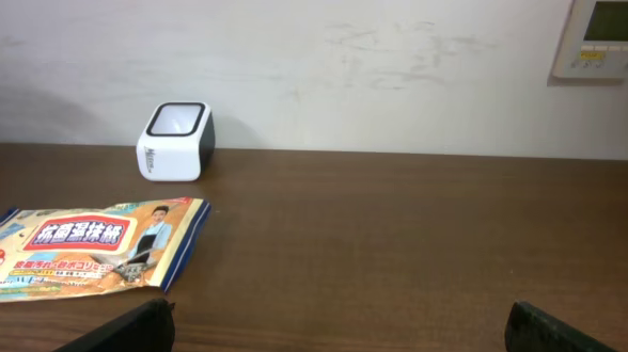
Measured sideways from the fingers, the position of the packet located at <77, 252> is 0.250 m to the left.
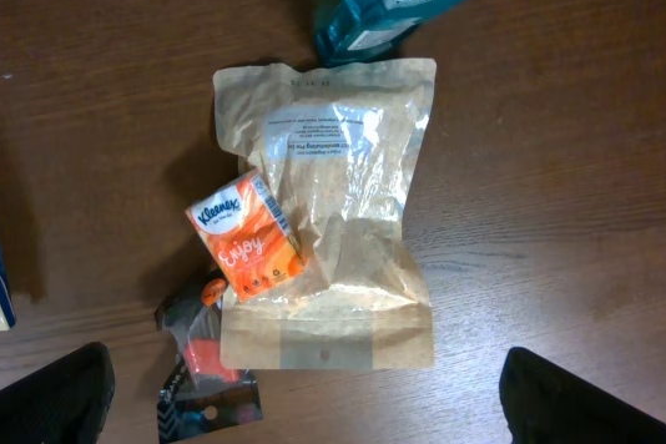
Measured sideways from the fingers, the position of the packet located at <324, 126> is 0.011 m to the right.
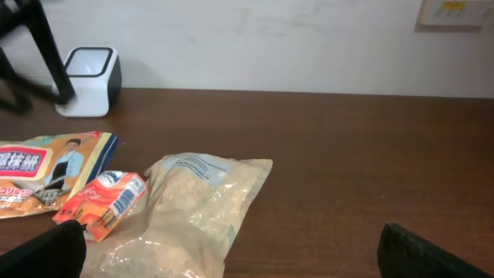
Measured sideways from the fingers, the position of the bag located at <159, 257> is 0.057 m to the left.
